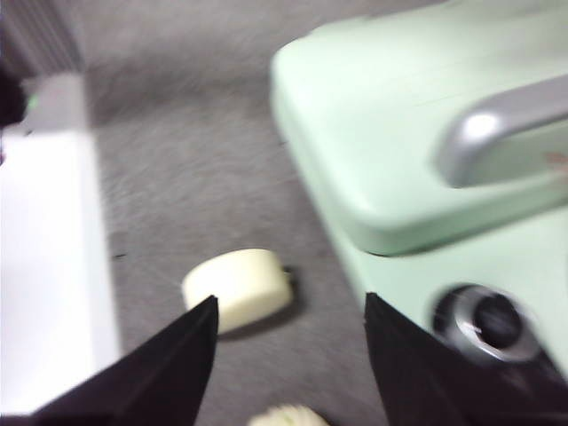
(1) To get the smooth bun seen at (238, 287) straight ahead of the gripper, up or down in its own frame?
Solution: It's down.
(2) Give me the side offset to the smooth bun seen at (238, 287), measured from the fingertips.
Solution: Best guess: 3.1 centimeters to the left.
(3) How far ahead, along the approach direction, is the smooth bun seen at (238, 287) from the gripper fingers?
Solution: Approx. 9.5 centimeters.
